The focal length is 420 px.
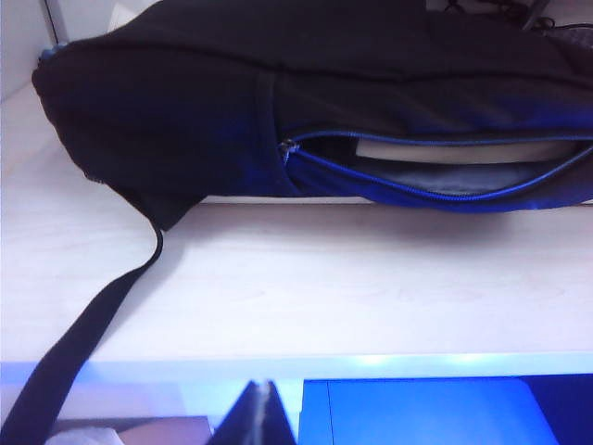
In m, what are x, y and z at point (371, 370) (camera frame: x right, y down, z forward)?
(0.043, 0.095, 0.272)

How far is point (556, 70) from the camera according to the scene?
27.8cm

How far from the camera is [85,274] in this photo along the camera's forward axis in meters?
0.303

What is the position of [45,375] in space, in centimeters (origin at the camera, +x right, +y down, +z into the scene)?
(-14.1, 8.3, 22.9)

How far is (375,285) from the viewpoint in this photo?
314mm

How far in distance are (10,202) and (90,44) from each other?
16.9 centimetres

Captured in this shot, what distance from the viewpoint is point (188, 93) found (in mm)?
268

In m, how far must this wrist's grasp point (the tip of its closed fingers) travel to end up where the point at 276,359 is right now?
0.176

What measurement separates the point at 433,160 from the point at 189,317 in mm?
194

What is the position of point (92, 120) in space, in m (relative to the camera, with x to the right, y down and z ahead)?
(-0.142, -0.069, 0.283)

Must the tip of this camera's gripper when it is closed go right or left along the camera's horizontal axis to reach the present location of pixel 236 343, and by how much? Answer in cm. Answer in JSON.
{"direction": "left", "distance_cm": 3.4}

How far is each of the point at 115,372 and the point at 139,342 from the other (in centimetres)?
2.2

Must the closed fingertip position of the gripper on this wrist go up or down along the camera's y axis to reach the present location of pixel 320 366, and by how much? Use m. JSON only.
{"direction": "down", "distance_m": 0.053}

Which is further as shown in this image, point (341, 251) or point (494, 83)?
point (341, 251)

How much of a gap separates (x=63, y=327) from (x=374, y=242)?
0.232 m

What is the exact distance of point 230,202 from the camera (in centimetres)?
38.1

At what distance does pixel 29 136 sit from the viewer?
457 mm

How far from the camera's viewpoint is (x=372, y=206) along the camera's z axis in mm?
391

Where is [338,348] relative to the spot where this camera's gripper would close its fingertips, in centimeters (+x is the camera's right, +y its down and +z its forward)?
(3.1, 4.2, 17.6)

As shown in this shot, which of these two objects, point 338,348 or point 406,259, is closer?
point 338,348

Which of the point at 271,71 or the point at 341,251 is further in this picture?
the point at 341,251

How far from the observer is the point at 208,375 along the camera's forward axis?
0.267 meters

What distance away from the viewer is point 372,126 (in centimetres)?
26.1

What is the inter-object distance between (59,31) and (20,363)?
2.042ft

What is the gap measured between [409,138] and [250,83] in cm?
10.5
